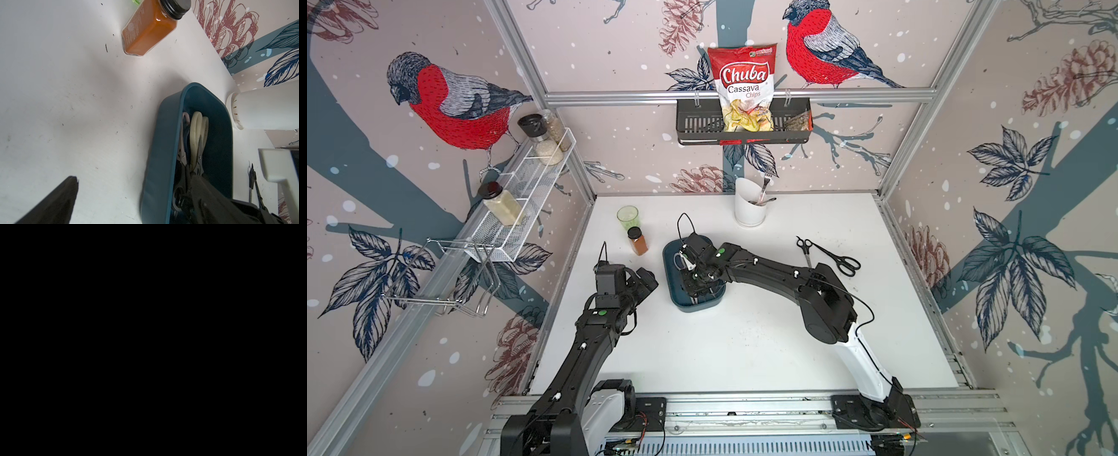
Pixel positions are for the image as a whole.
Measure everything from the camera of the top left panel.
From the hand's current position, the box at pixel x=161, y=135 is to the right.
